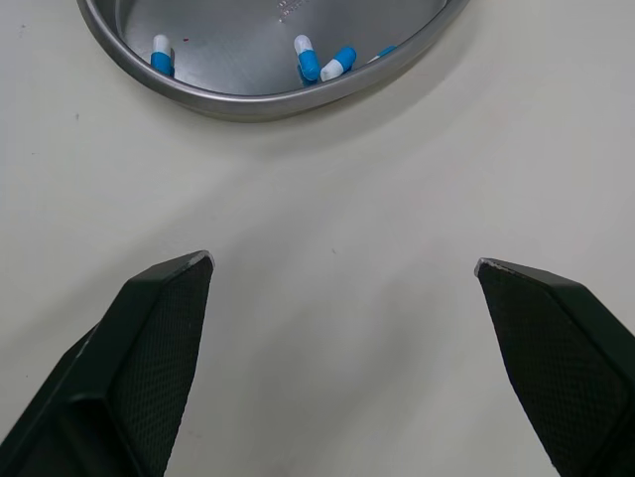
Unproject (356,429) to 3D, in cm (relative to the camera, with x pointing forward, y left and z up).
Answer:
(13.0, -1.3, -6.3)

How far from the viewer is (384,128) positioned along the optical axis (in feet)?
0.53

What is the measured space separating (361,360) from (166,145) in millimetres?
110

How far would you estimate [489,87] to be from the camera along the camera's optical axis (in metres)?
0.17

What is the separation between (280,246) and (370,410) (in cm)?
6.6

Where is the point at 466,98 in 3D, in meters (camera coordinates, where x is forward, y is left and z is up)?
(0.171, -0.067, 0.064)

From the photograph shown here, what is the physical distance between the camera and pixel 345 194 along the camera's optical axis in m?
0.15

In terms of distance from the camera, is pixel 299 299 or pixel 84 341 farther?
pixel 299 299

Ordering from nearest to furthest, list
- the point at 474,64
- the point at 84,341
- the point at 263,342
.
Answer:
1. the point at 84,341
2. the point at 263,342
3. the point at 474,64

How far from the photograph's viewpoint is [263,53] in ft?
0.54

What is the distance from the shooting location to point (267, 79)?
0.16m

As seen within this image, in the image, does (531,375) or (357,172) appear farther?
(357,172)

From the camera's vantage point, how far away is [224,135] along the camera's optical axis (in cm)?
15.4

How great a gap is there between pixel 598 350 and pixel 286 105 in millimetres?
118

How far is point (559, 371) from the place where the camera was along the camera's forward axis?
0.07 metres

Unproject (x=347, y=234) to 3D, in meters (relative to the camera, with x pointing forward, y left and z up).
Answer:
(0.150, -0.012, 0.003)

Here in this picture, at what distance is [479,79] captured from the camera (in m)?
0.17

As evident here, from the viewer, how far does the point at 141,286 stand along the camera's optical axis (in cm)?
6.9

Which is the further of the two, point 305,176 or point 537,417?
point 305,176

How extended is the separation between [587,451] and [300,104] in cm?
12.6

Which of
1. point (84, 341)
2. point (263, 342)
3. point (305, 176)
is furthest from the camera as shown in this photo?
point (305, 176)

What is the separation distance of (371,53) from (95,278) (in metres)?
0.15
